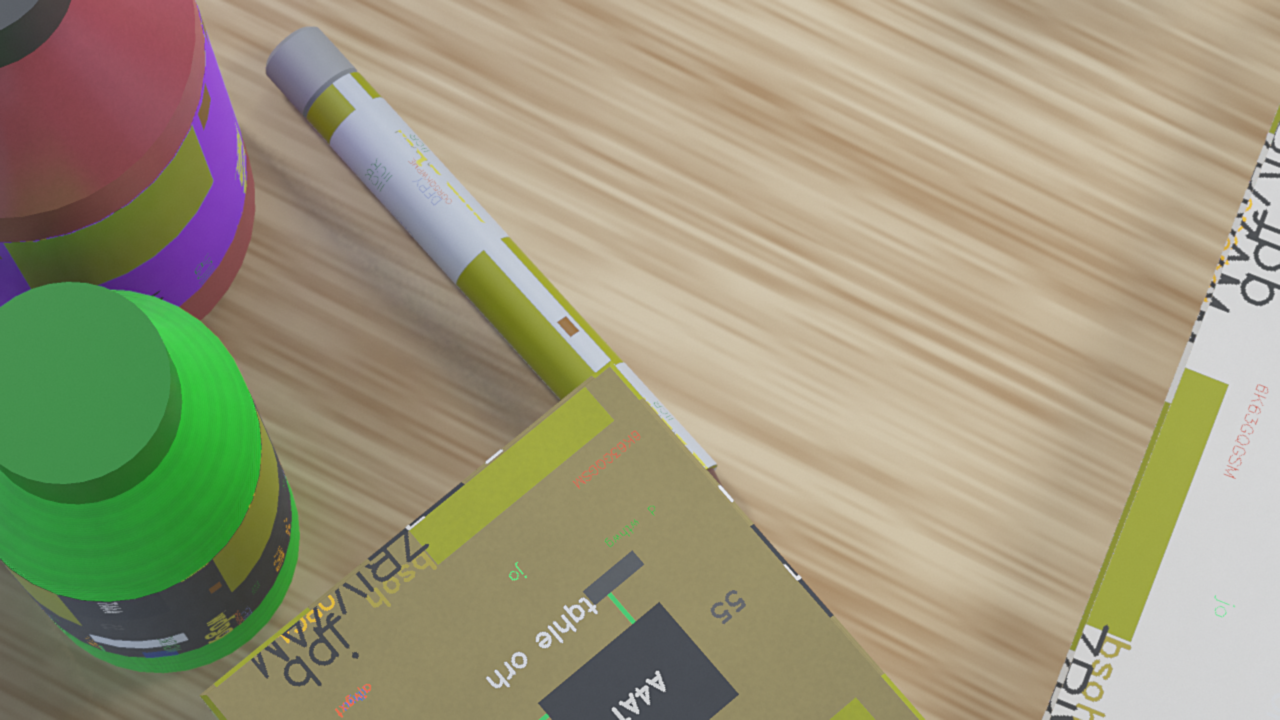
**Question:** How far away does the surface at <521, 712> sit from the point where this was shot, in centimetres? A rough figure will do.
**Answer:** ~45 cm

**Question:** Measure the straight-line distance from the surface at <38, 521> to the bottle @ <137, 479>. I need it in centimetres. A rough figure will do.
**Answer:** ~2 cm

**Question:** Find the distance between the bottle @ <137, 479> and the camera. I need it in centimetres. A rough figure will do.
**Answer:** ~50 cm

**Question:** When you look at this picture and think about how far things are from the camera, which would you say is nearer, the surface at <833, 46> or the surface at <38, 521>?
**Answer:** the surface at <38, 521>

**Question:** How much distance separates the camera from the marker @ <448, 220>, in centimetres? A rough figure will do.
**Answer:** ~59 cm

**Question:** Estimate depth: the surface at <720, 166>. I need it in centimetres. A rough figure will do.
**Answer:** ~61 cm

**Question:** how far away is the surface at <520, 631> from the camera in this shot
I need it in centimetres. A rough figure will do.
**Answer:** ~46 cm

